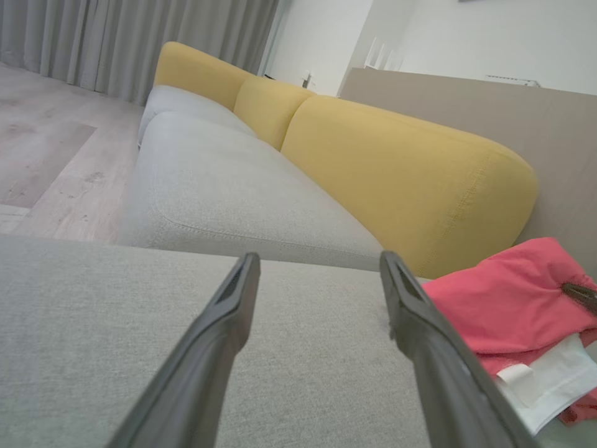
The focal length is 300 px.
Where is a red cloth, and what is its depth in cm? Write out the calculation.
Pixel: (512, 313)
Edges: (502, 252), (544, 353)
Span in the image = √((544 - 502)² + (353 - 252)²) = 109 px
Real span ≈ 11.3 cm
Depth = focal length × real span / span in the image = 300 × 11.3 / 109 = 31.1 cm
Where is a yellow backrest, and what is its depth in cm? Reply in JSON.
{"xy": [431, 184], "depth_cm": 74.5}
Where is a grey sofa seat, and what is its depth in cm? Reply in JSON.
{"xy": [224, 201], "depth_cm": 57.0}
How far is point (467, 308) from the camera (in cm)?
31.5
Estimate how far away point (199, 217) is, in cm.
50.8
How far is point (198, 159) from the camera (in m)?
0.735
